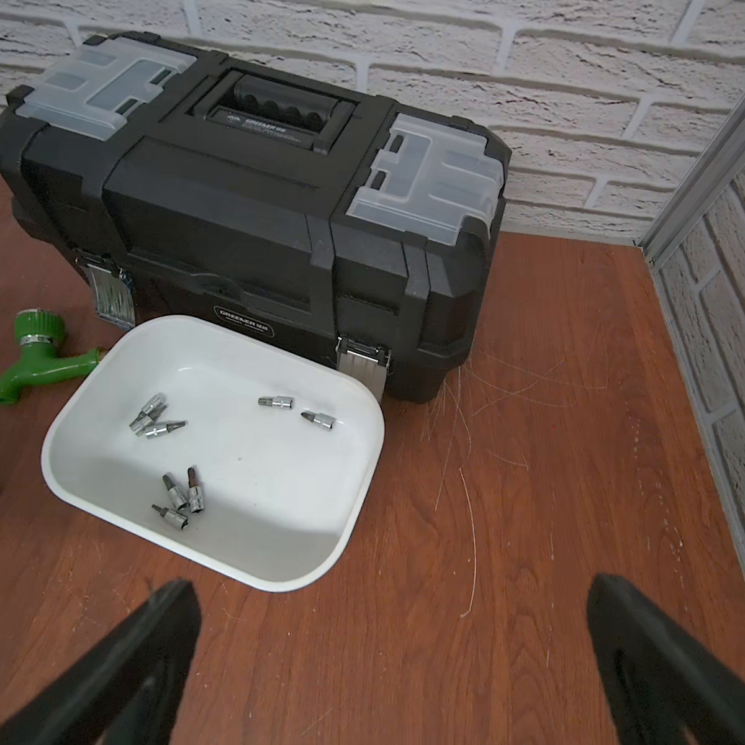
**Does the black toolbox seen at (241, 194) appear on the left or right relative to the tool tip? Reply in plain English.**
In this image, the black toolbox seen at (241, 194) sits on the gripper's left.

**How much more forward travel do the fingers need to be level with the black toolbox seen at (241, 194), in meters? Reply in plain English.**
Moving straight along its axis, the tool tip reaches the level of the black toolbox seen at (241, 194) after 0.255 meters.

